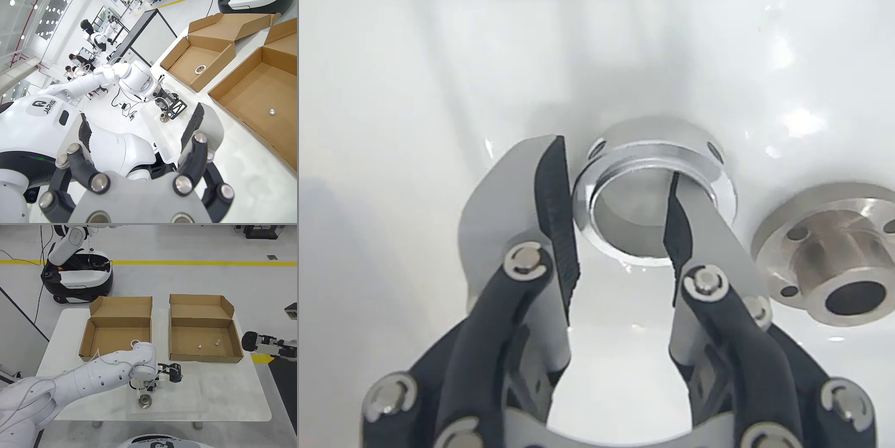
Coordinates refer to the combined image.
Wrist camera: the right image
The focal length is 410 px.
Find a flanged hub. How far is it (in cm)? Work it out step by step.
Location: (842, 246)
Edges: (808, 313), (866, 183)
Apparent size = sqrt((866 - 808)^2 + (313 - 183)^2) = 142 px
Physical size: about 4.6 cm
Distance from the camera = focal length * physical size / apparent size = 410 * 4.6 / 142 = 13.3 cm
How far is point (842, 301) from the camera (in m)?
0.132
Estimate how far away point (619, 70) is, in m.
0.113
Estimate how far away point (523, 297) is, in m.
0.083
